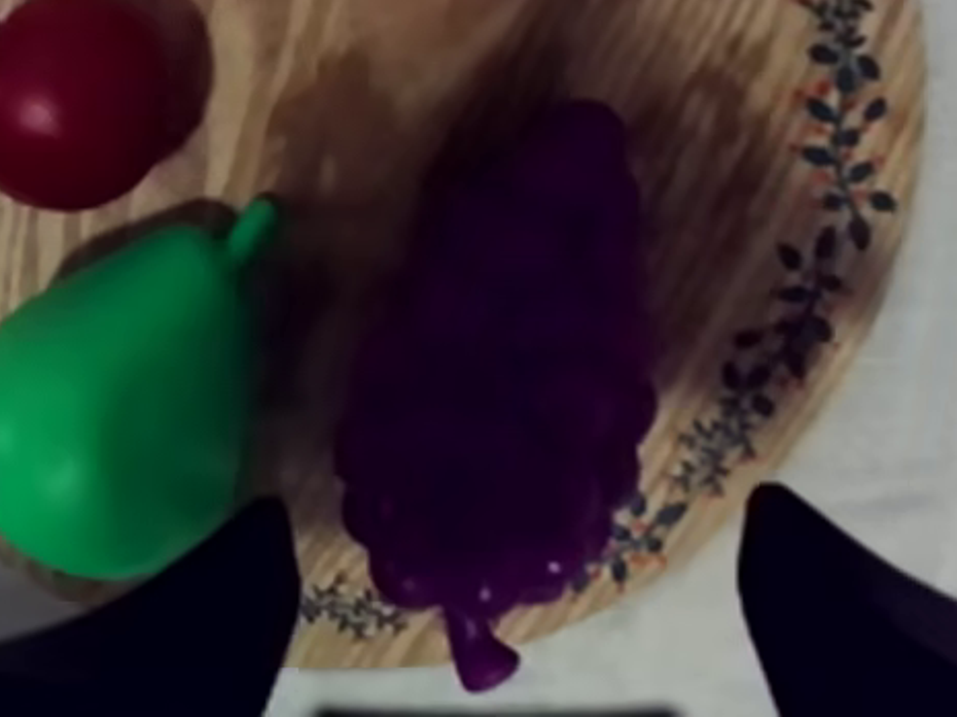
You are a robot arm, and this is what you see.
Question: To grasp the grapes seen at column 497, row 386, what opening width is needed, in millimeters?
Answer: I'd put it at 57 mm.

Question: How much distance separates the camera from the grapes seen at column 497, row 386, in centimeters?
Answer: I'd say 14.8 cm.

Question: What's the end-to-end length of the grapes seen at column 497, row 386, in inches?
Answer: Around 4.0 in long.

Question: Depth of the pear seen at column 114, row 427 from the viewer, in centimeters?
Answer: Looks like 13.2 cm.

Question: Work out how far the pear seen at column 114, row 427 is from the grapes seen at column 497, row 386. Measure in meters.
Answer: Estimated: 0.073 m.

